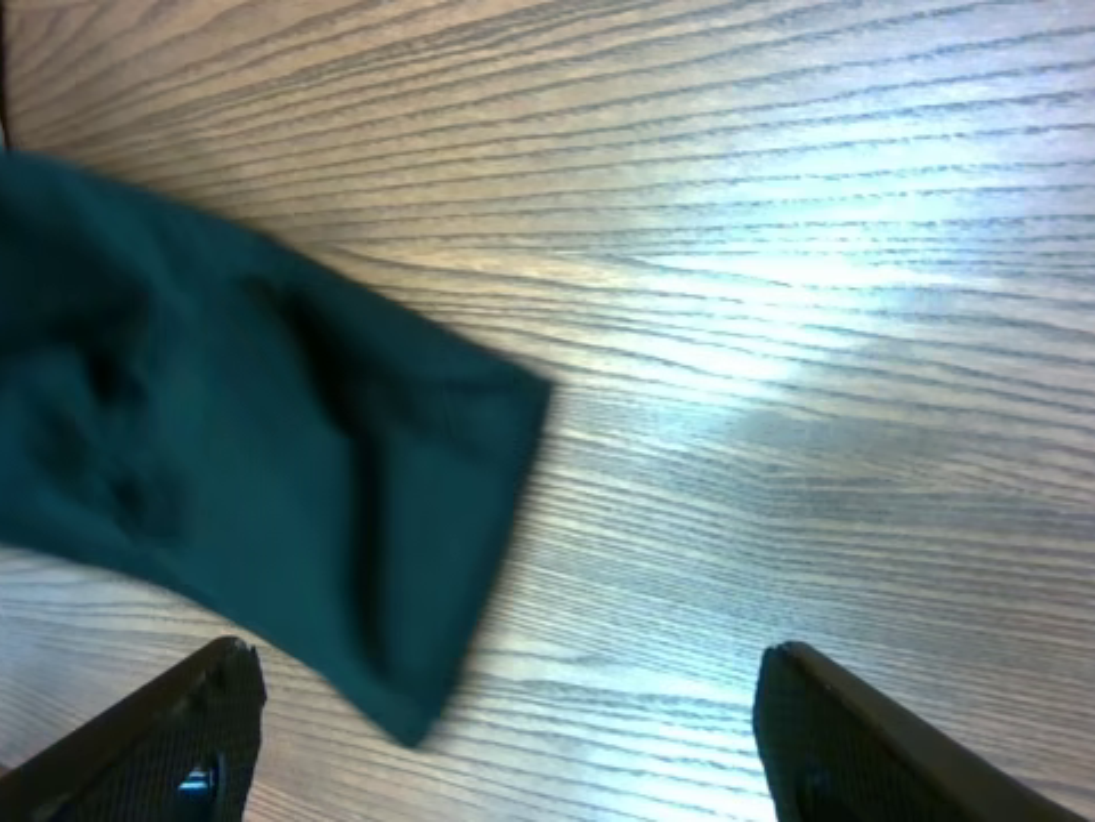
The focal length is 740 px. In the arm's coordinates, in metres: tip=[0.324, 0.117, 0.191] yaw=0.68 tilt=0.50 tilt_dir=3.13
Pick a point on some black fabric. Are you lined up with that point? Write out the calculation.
Black fabric: at (94, 387)
Spot straight below the gripper: (715, 444)
Gap right in the picture ≈ -0.308 m
Gap up in the picture ≈ 0.011 m
Picture right, in the arm's axes = (cos(yaw), sin(yaw)) = (cos(0.68), sin(0.68)) = (0.778, 0.629)
Picture up, in the arm's axes = (-sin(yaw), cos(yaw)) = (-0.629, 0.778)
Move = gap right × picture right + gap up × picture up = -0.308 × (0.778, 0.629) + 0.011 × (-0.629, 0.778) = (-0.247, -0.185) m
Target = tip + move = (0.324, 0.117) + (-0.247, -0.185) = (0.077, -0.068) m
Distance to move = √((-0.247)² + (-0.185)²) = 0.309 m
Lined up (within 0.02 m)? 0.309 ≥ 0.02, so no
